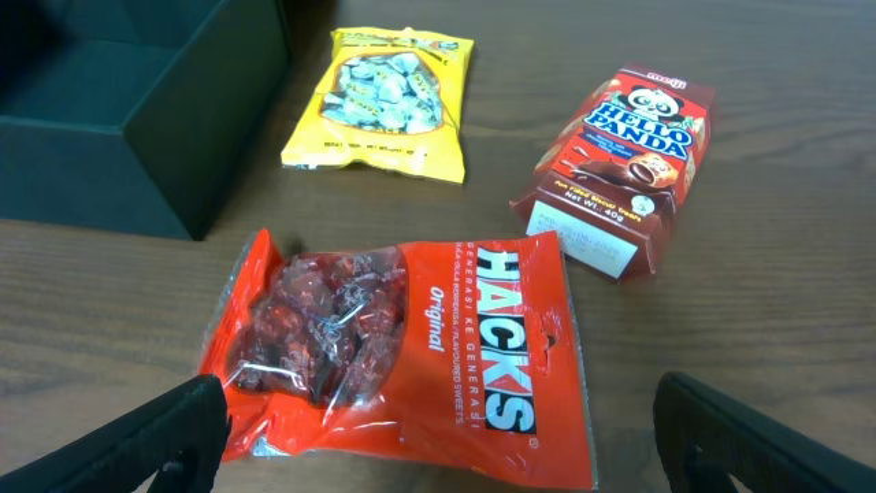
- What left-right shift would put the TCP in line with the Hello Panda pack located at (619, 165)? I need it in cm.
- 9.7 cm to the right
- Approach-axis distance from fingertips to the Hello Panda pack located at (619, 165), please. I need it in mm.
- 159 mm
